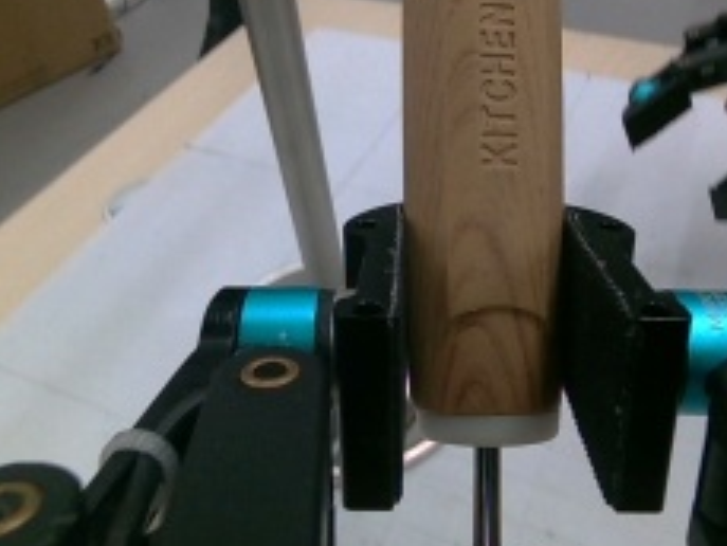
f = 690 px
Query: need distance the wooden handle at <484, 138> to point <363, 296>
In mm, please. Just the number.
Result: 30
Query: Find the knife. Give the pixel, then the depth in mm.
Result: Can't see any knife
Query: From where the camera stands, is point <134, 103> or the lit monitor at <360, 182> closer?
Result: Lit monitor not visible
Query: Report the depth value at point <52, 128>. In mm, please. Just the number.
Result: 1640
